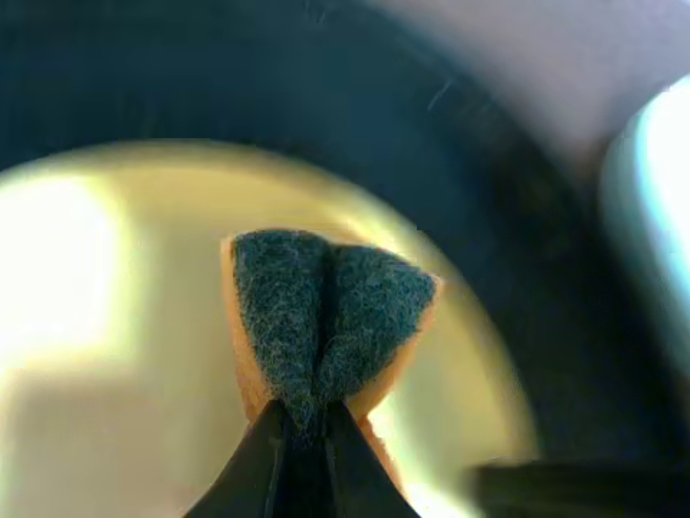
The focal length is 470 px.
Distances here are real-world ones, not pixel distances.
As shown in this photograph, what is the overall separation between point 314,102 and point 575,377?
15.7 cm

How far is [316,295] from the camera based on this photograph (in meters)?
0.100

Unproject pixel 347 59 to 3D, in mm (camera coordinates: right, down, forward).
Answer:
(0, -78, 185)

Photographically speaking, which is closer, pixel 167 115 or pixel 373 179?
pixel 167 115

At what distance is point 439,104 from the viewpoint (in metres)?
0.202

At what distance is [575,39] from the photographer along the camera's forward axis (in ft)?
1.011

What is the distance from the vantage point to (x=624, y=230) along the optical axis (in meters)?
0.245

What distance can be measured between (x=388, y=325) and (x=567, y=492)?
6.6cm

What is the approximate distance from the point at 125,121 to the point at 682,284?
0.835 feet

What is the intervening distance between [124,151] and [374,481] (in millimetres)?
116

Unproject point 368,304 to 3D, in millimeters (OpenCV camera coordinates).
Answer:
(5, 10, 102)

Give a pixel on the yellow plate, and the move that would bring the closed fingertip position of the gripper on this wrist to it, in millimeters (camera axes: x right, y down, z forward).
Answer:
(29, 317), offset (-69, -19, 15)

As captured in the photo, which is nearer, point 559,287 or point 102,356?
point 102,356

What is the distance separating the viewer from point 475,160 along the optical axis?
0.687 feet

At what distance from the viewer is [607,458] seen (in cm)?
20.1

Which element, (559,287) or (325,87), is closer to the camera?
(325,87)

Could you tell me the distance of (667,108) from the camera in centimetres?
26.6

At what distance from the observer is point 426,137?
7.87 inches
